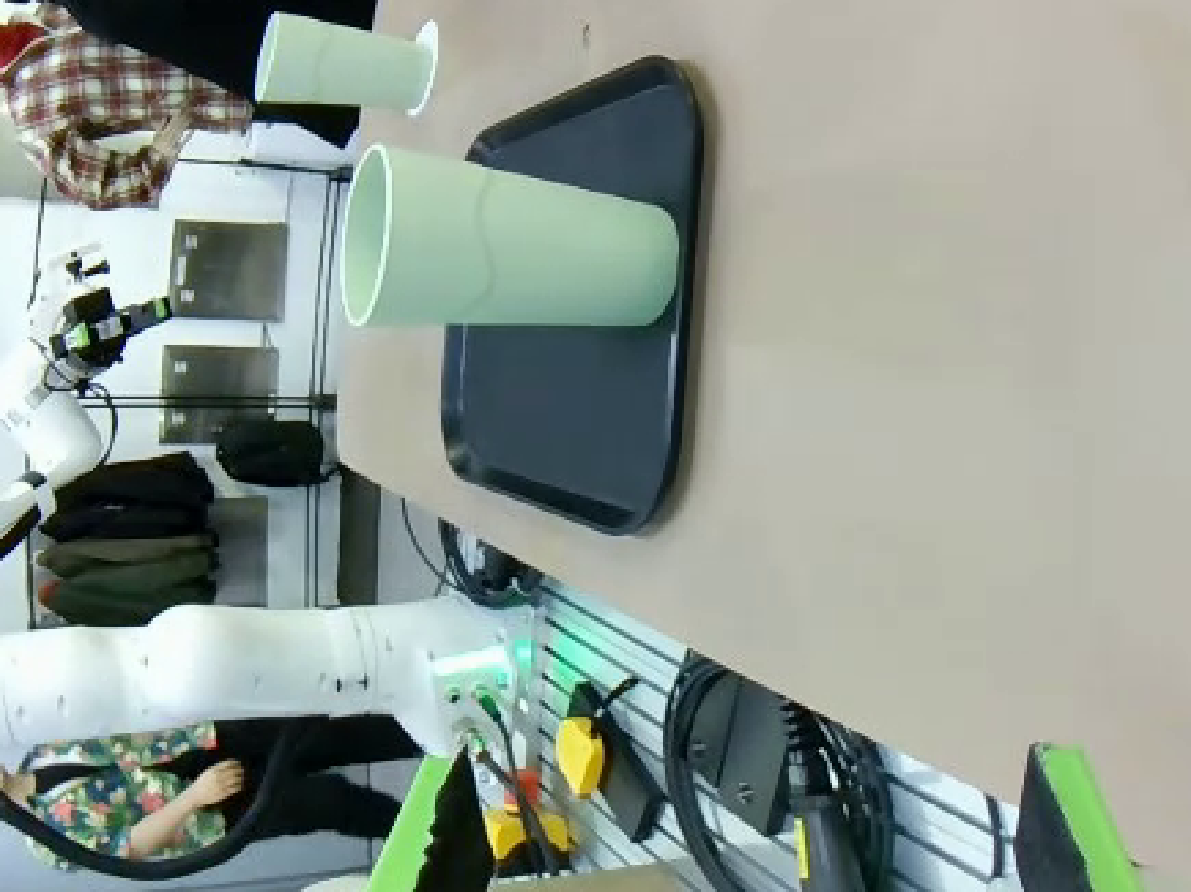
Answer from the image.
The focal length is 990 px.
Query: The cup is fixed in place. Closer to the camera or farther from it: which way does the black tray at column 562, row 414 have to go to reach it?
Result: closer
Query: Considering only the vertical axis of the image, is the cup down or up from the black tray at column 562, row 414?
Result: up
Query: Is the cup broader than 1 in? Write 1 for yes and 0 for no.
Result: 1
